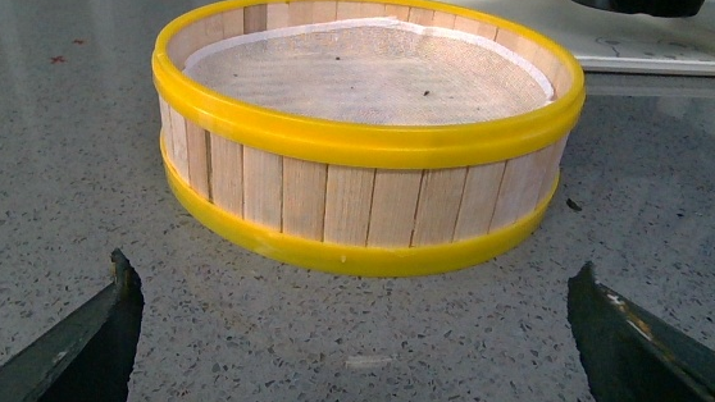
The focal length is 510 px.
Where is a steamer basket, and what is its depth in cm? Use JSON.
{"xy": [332, 196], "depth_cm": 19.4}
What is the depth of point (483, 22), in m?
0.33
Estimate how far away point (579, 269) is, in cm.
22.2
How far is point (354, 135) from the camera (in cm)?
18.1
